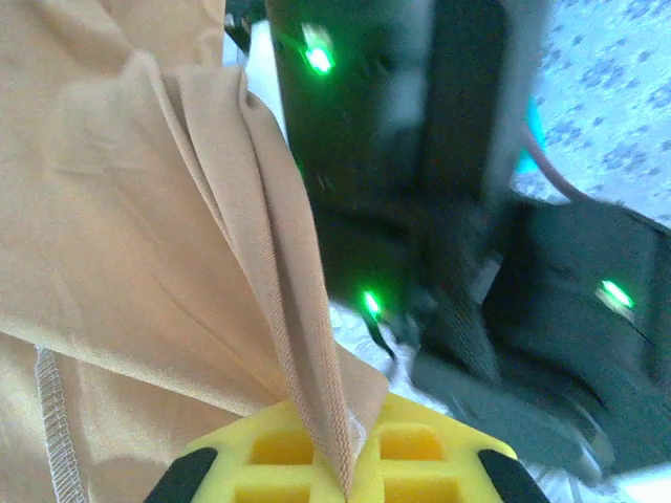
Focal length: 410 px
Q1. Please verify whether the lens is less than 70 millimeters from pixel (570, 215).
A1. No

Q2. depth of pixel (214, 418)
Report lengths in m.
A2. Pixel (214, 418) sits about 0.238 meters away.

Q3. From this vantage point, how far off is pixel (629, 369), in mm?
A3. 106 millimeters or so.

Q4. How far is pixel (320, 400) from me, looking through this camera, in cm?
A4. The depth is 7.2 centimeters.

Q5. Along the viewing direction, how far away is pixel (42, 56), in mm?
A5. It's about 267 millimeters away.

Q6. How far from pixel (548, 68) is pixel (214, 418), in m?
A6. I get 0.626 meters.

